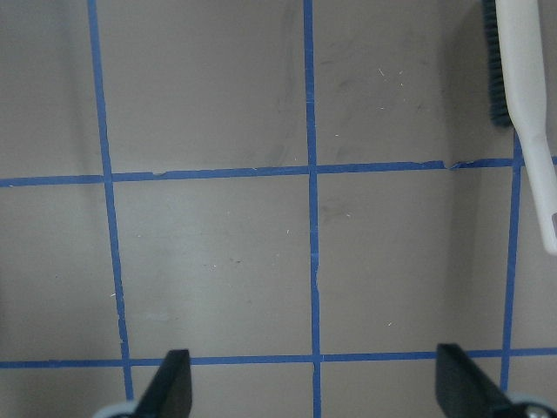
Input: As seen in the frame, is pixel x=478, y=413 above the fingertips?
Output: no
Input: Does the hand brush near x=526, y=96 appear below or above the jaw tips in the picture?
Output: above
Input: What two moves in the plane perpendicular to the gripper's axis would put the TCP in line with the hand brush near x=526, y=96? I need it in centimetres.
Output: 23.2 to the right; 14.6 up
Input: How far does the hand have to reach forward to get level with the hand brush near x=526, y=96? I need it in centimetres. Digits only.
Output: 26.1
